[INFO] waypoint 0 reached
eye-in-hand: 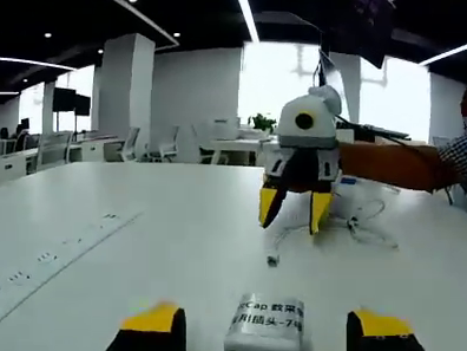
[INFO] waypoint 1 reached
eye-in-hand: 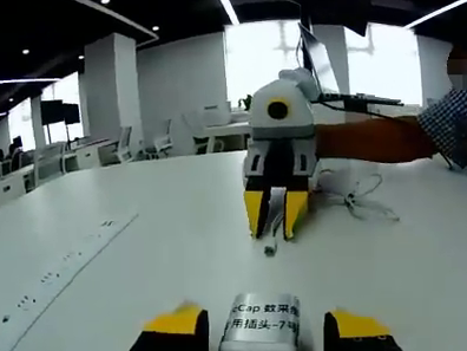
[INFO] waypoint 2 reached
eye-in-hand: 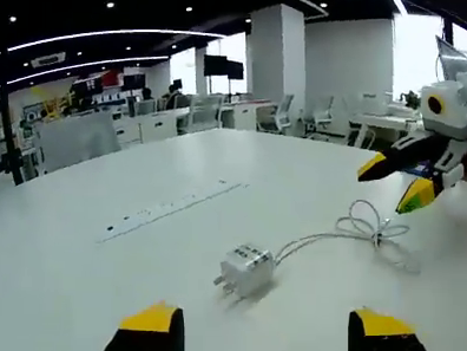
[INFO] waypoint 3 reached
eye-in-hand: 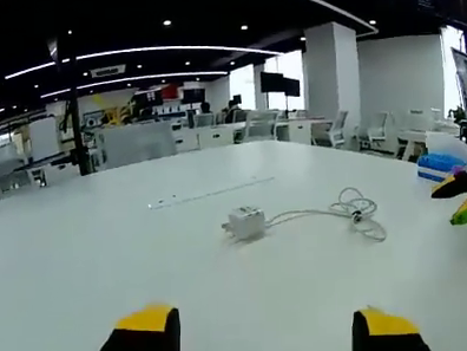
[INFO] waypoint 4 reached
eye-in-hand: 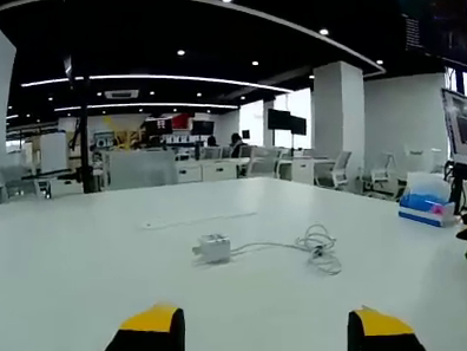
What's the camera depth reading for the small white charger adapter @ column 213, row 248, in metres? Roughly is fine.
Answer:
Approximately 0.36 meters.
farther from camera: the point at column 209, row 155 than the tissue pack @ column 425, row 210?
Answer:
yes
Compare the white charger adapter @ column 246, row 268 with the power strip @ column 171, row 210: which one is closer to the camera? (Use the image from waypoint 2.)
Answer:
Pretty sure it's the white charger adapter.
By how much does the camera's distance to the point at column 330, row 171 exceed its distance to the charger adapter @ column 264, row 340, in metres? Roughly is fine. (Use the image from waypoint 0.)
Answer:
Something like 0.20 meters.
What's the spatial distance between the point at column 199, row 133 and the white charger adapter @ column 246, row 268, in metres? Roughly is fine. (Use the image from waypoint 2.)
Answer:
approx 0.93 meters
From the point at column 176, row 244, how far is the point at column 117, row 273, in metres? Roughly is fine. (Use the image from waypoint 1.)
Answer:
Looks like 0.07 meters.
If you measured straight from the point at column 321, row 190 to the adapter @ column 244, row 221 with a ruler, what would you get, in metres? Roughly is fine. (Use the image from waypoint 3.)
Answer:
It comes to 0.23 meters.
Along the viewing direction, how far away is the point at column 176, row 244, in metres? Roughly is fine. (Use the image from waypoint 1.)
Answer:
Roughly 0.25 meters from the viewpoint.
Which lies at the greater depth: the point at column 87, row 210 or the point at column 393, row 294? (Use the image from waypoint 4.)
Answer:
The point at column 87, row 210 is deeper.
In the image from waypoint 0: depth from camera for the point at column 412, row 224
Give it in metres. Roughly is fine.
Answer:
0.29 meters or so.
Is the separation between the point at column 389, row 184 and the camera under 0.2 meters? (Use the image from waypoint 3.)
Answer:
no
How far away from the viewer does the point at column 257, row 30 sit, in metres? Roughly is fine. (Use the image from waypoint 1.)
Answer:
I'd estimate 4.30 meters.
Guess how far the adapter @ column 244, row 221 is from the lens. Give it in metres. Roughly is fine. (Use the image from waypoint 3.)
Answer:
Estimated at 0.31 meters.
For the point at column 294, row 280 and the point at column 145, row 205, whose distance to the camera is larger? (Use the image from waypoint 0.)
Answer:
The point at column 145, row 205 is farther.
